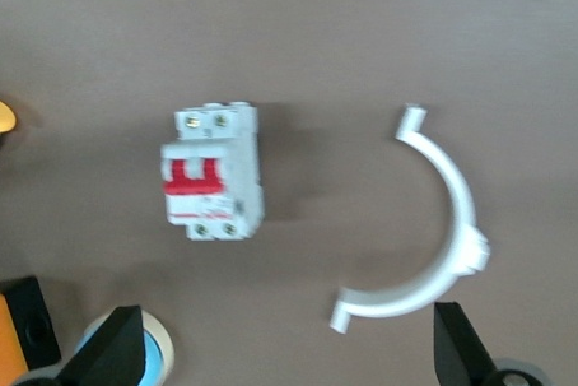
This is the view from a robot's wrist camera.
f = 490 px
Considering only the image's vertical axis, the way the circuit breaker seen at column 214, row 172 lies from the small white curved clip seen at column 466, row 249 is up.
Best lateral move for the gripper to line up with the circuit breaker seen at column 214, row 172: left.
The sideways direction that takes the gripper toward the small white curved clip seen at column 466, row 249 is right.
